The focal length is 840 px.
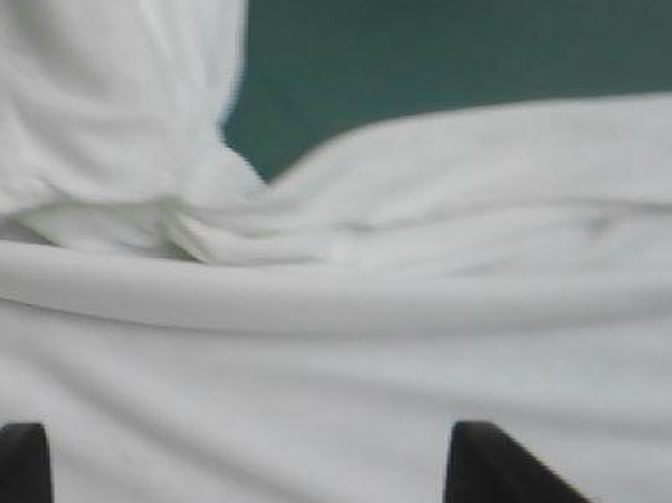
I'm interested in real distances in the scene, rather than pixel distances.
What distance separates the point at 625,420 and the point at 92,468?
0.213m

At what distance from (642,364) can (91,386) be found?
0.223 m

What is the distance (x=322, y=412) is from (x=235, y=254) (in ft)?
0.240

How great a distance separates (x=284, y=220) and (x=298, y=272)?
2.3cm

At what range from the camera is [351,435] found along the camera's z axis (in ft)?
1.110

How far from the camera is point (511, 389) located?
1.146 ft

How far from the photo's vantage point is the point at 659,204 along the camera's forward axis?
0.365m

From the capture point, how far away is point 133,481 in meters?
0.325

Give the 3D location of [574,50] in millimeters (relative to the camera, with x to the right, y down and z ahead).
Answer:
(101, -86, 376)

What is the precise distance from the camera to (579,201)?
0.364 metres

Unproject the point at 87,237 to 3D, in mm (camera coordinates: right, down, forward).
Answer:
(-102, -6, 339)

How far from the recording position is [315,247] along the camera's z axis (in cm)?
34.6

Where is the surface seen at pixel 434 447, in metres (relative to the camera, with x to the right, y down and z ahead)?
(0.039, 0.079, 0.342)

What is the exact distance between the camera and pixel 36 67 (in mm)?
336

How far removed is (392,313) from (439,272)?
2.6 cm

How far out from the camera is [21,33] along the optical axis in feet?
1.104

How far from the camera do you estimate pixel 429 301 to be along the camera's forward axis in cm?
35.0

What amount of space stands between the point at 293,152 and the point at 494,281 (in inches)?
3.88
